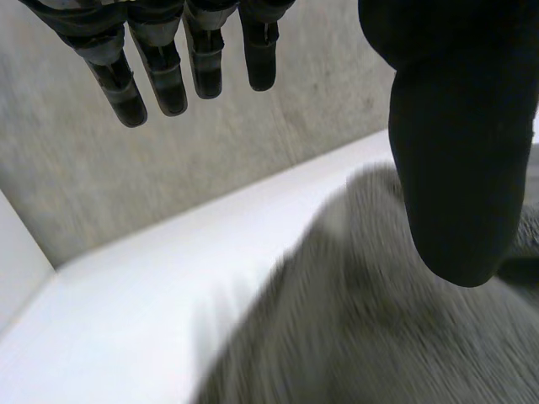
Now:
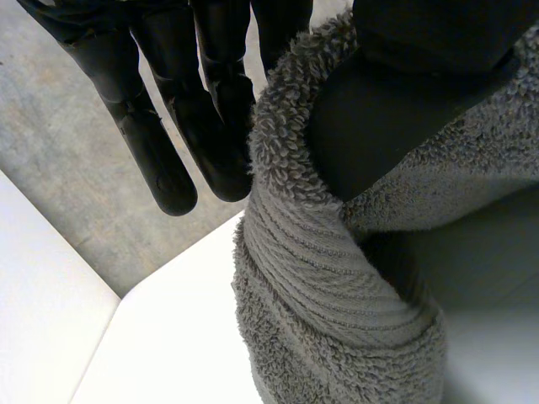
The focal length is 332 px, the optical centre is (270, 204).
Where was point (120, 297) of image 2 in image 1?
[54, 267]
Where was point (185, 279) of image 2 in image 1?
[123, 264]
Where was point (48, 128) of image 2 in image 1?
[15, 88]
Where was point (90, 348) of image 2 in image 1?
[11, 313]
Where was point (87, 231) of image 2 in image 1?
[34, 198]
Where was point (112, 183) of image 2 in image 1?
[70, 156]
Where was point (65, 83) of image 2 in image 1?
[41, 48]
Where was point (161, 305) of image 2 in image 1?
[93, 284]
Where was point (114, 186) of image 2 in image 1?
[72, 159]
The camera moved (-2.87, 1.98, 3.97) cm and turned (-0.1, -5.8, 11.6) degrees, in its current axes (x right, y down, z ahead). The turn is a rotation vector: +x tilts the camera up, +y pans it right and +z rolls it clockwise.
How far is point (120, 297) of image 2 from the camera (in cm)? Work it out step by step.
In image 1: (54, 267)
Lens distortion: small
Without the rotation = (54, 267) rotated by (0.1, 5.8, -11.6) degrees = (115, 299)
Parallax in x = 115 - 120 = -5 px, too small to triangulate
Estimated depth ~ 70.0 cm
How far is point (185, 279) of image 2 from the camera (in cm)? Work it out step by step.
In image 1: (123, 264)
Lens distortion: small
Without the rotation = (123, 264) rotated by (0.1, 5.8, -11.6) degrees = (176, 285)
Parallax in x = 176 - 185 = -9 px, too small to triangulate
Estimated depth ~ 57.3 cm
